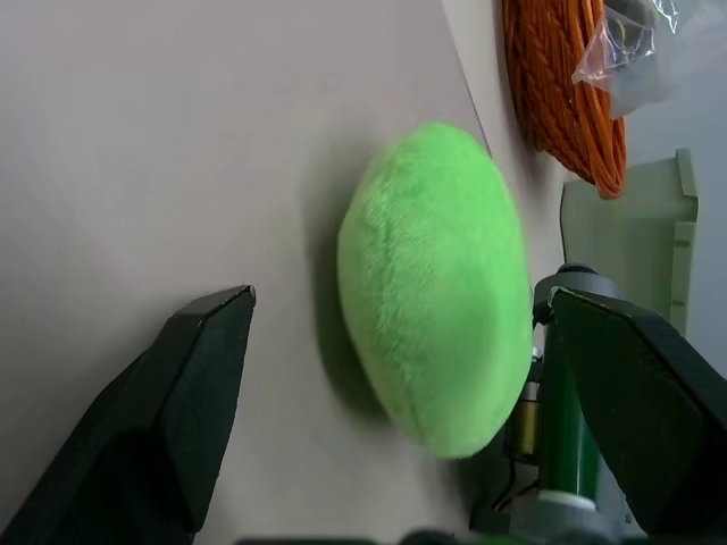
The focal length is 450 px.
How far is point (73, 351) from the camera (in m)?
0.070
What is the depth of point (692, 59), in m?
0.298
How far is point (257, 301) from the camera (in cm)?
10.5
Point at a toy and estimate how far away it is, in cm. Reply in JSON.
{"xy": [437, 290], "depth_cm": 11.2}
